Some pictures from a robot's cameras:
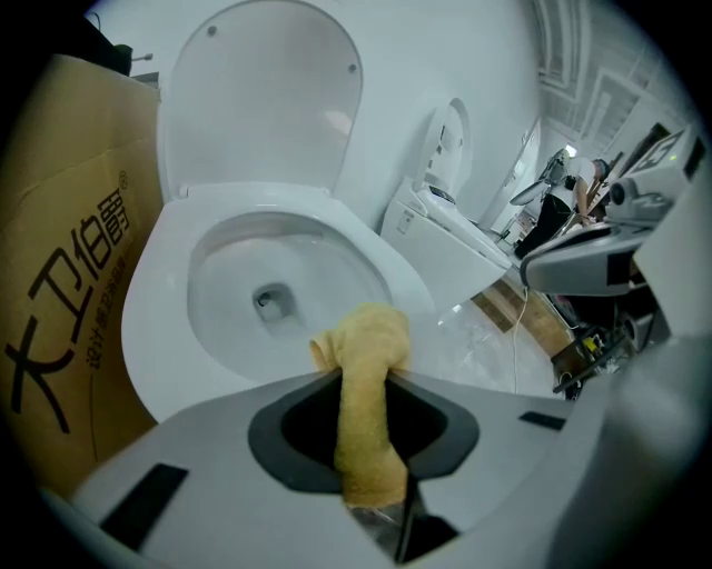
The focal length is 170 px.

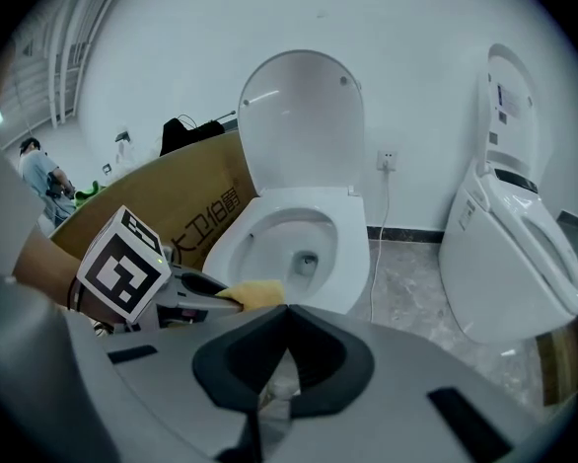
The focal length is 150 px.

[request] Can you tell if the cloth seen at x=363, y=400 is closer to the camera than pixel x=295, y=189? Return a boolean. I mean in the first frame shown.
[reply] true
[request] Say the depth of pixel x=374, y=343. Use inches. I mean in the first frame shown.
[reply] Estimated at 4.1 in.
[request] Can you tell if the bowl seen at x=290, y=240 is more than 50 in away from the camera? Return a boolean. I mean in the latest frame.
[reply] false
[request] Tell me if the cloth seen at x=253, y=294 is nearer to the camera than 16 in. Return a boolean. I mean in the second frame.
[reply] true
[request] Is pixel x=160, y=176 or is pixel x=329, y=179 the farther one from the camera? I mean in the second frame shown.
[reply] The more distant is pixel x=329, y=179.
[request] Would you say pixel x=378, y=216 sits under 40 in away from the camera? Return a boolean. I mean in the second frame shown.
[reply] true
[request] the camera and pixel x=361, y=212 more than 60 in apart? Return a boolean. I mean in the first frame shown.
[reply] false
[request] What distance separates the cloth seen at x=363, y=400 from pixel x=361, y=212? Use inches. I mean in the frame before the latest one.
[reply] Roughly 34.0 in.
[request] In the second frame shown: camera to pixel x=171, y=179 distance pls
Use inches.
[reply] About 12.5 in from the camera.
